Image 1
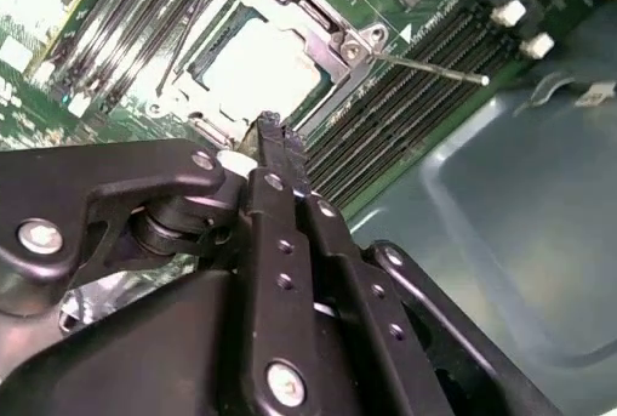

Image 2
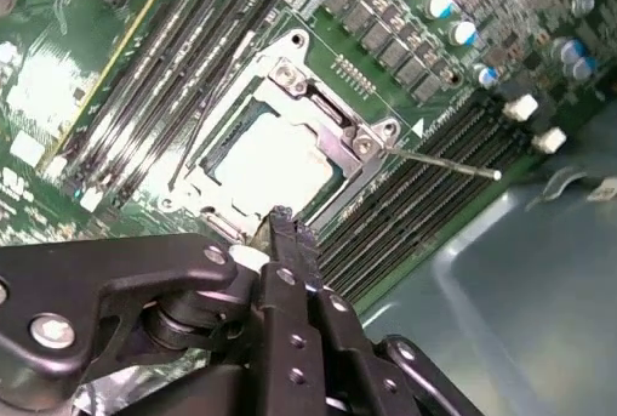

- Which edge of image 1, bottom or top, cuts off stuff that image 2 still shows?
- top
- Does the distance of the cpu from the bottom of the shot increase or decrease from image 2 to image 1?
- increase
